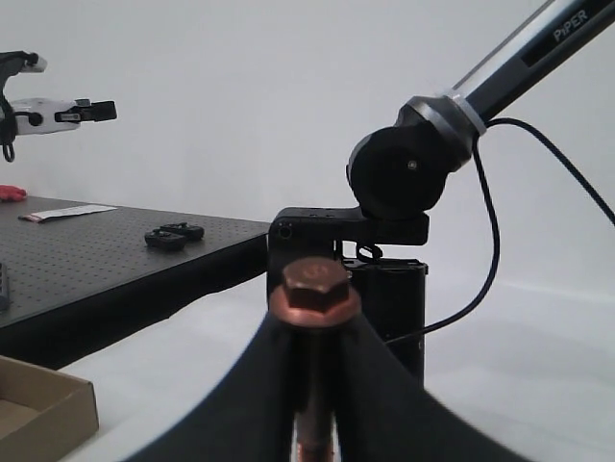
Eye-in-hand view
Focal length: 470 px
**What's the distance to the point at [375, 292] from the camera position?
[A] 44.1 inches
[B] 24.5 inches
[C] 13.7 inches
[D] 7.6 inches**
[C] 13.7 inches

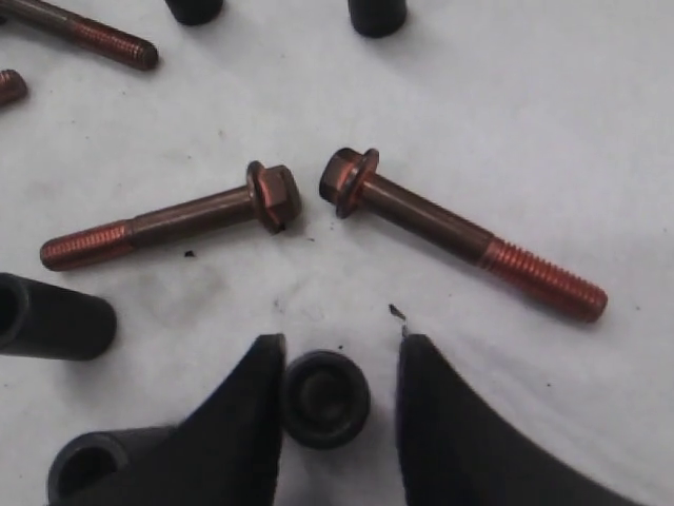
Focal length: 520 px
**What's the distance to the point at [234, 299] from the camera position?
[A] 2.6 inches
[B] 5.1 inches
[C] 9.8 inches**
[B] 5.1 inches

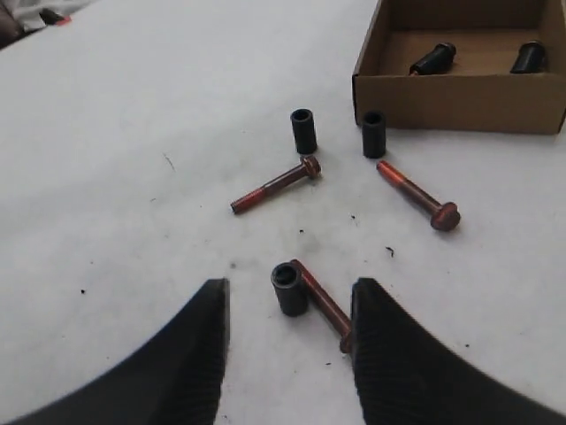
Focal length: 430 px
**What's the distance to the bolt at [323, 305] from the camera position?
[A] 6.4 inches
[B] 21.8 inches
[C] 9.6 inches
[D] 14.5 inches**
[C] 9.6 inches

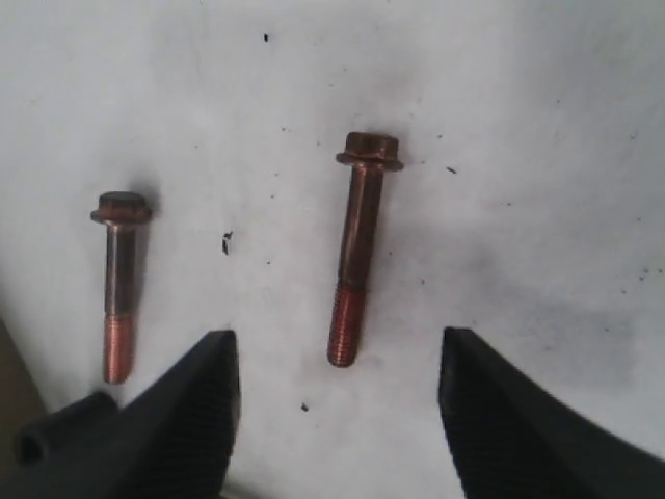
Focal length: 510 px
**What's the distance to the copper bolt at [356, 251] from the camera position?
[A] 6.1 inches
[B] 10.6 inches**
[A] 6.1 inches

